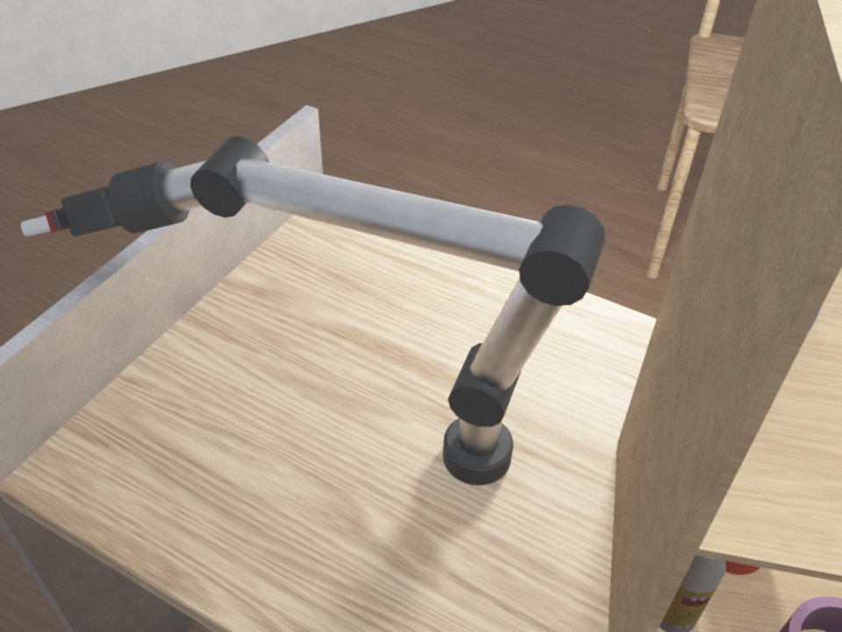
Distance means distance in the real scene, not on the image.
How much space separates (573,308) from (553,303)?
0.43 metres

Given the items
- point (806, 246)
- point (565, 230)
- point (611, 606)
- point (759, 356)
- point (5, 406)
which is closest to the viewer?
point (806, 246)

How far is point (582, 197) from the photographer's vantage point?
234.2 cm

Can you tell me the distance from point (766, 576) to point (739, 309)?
46.6 centimetres

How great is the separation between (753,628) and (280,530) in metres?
0.48

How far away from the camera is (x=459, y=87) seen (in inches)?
107.98

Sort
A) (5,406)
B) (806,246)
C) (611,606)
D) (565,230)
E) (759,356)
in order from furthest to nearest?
(5,406)
(611,606)
(565,230)
(759,356)
(806,246)

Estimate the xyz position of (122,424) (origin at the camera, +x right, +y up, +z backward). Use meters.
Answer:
(-0.347, -0.126, -0.977)

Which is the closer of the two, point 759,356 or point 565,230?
point 759,356

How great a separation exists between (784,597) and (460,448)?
356 millimetres

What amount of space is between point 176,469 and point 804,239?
73.1 centimetres

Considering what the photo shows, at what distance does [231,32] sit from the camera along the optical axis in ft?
9.24

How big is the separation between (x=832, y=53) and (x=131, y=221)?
27.83 inches

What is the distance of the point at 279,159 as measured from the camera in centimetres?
116.6

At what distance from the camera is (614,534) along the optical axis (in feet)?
2.88

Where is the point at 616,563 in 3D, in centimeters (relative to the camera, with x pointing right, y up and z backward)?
(19.4, -24.5, -83.4)

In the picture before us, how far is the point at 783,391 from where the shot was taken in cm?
63.9

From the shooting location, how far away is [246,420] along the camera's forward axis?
0.98 metres

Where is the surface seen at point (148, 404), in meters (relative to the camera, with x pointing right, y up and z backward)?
(-0.323, -0.105, -0.999)

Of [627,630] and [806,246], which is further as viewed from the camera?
[627,630]

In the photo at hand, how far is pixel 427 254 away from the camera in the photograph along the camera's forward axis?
1199 millimetres

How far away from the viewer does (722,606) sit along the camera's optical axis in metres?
0.83

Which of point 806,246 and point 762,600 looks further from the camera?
point 762,600
